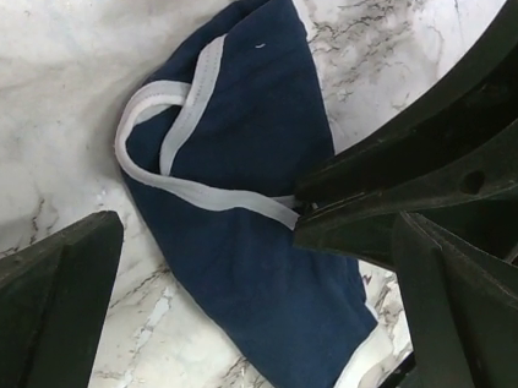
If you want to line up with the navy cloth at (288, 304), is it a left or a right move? right
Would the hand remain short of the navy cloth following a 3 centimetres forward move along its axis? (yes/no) no
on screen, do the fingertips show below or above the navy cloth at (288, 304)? above
